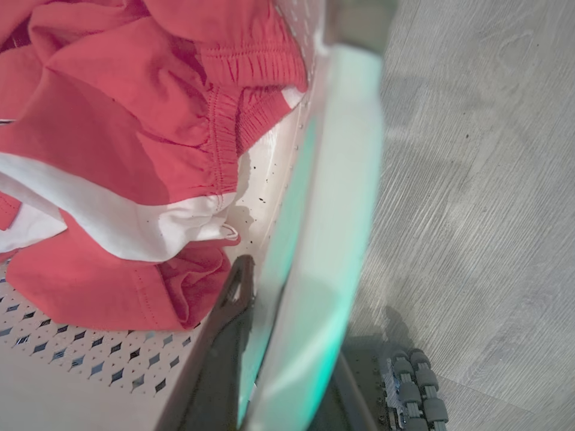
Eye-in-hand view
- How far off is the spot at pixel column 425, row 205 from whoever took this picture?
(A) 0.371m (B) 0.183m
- A
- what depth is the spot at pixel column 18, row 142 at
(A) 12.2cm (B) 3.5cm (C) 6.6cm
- A
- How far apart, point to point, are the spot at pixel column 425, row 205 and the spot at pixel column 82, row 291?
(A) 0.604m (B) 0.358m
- B
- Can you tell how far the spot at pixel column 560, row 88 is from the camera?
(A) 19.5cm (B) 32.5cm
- B
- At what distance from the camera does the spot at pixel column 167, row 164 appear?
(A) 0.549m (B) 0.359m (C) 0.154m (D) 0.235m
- C
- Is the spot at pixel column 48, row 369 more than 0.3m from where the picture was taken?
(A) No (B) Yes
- A
